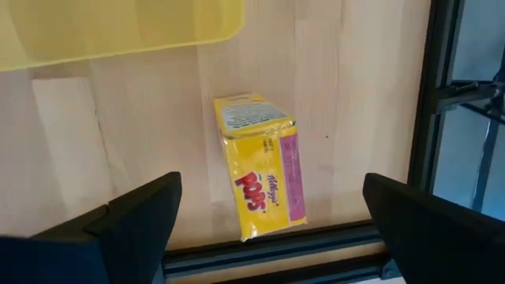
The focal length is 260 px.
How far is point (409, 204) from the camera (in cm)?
8.0
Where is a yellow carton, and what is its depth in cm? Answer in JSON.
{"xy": [256, 126], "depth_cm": 14.1}
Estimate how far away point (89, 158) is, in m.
0.241
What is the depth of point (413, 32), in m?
0.266
